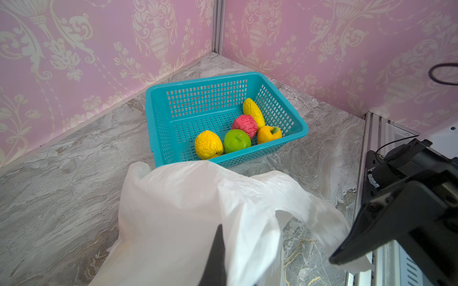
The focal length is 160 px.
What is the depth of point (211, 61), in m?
0.742
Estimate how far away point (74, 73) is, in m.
0.411
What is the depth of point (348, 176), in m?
0.444
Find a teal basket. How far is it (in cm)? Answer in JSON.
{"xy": [188, 107], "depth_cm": 49.1}
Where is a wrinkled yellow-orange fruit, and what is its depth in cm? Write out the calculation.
Location: (209, 147)
Opposite edges: (195, 149), (221, 140)
Apparent span = sqrt((221 - 195)^2 + (149 - 140)^2) = 28 px
Physical span ≈ 6.6 cm
Depth = focal length * physical span / apparent span = 160 * 6.6 / 28 = 37.7 cm
